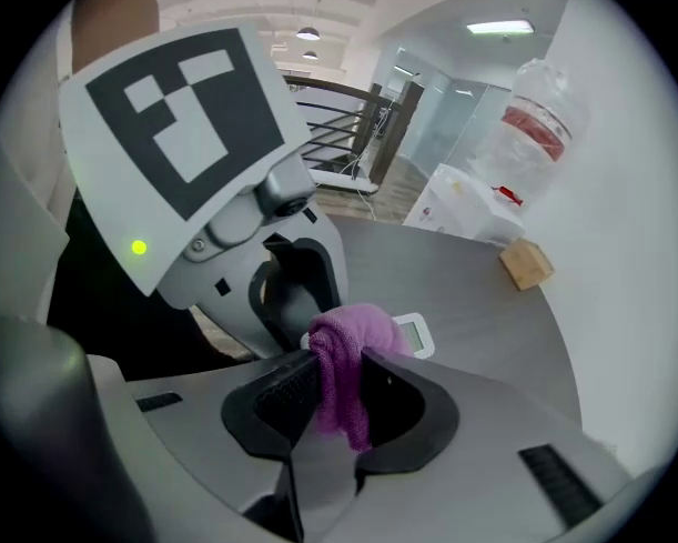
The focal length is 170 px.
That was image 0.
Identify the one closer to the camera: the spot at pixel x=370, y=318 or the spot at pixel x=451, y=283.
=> the spot at pixel x=370, y=318
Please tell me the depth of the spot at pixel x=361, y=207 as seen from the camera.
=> 174.2 cm
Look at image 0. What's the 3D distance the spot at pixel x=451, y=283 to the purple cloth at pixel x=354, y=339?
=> 24.5 cm
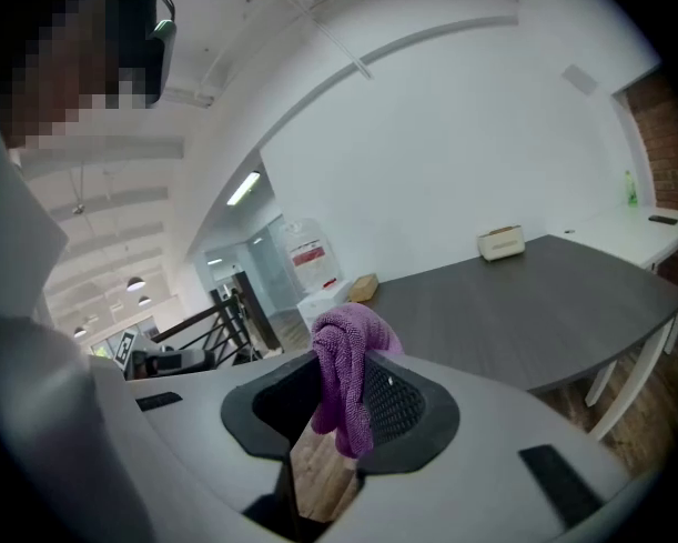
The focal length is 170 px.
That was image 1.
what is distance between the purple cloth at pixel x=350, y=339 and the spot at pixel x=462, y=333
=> 43.2 cm
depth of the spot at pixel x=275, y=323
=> 374.8 cm
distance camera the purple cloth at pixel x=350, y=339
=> 10.0 cm
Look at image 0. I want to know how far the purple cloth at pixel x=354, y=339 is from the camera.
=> 8.4 cm
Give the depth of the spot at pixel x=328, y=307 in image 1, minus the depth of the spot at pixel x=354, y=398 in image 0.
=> 85.4 cm
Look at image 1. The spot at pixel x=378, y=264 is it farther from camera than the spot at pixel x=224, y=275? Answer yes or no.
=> no
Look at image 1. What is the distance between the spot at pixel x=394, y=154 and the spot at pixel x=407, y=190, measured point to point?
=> 22.0 cm
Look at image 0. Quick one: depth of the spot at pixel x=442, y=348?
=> 18.0 cm
